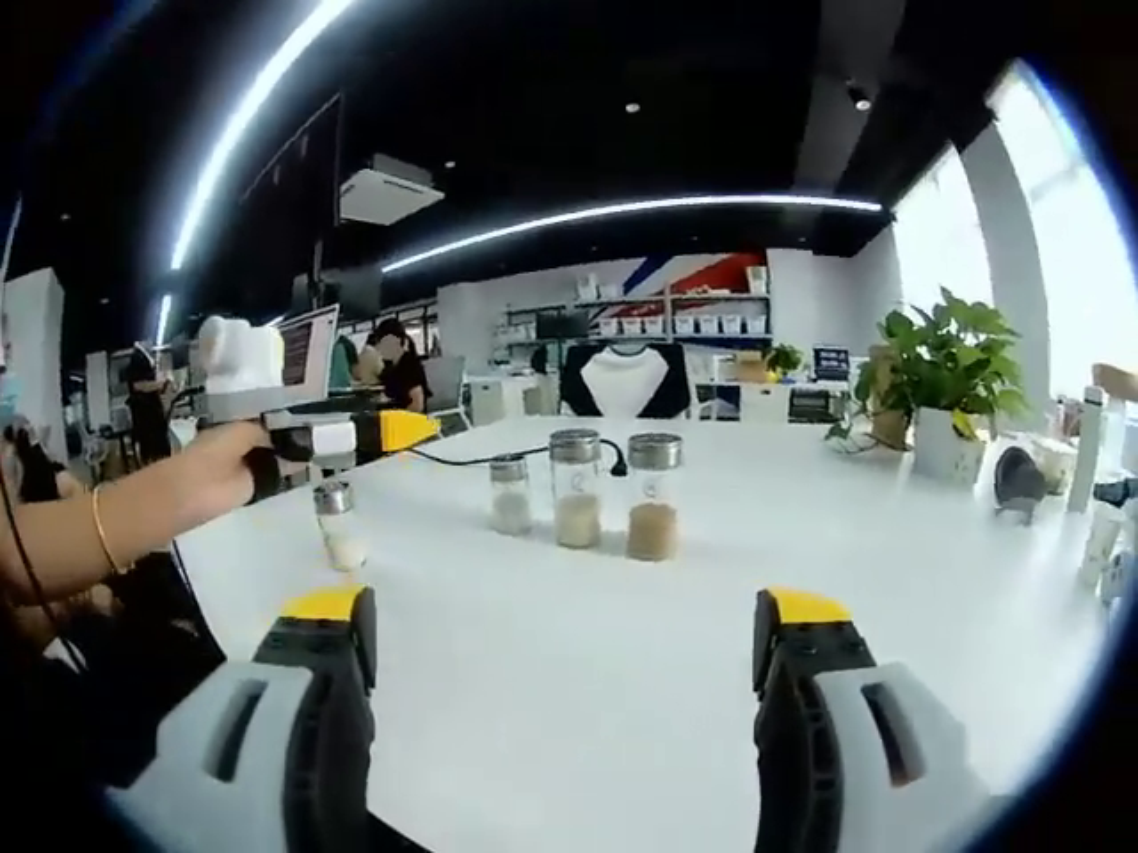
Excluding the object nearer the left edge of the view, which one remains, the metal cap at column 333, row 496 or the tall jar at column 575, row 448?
The tall jar
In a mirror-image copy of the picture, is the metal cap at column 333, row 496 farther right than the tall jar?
Yes
